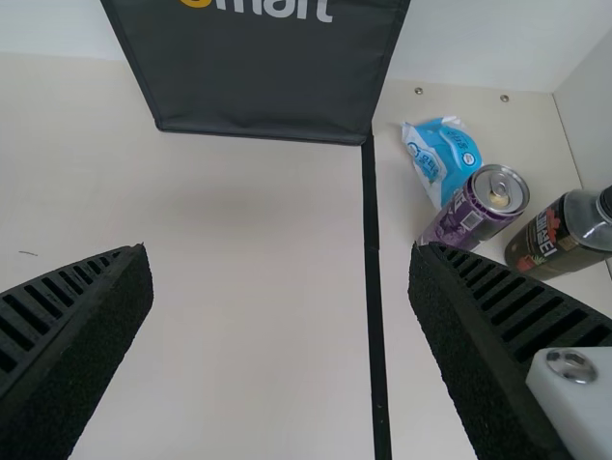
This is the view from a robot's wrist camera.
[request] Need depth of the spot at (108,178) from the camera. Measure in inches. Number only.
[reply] 19.2
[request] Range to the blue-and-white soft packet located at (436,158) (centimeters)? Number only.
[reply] 48.2
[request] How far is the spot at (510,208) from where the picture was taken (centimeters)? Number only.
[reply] 33.5
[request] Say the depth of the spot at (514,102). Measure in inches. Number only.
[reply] 23.3
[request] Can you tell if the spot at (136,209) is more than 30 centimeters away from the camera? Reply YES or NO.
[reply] YES
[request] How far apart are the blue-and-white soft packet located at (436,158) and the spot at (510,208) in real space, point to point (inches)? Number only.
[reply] 6.5
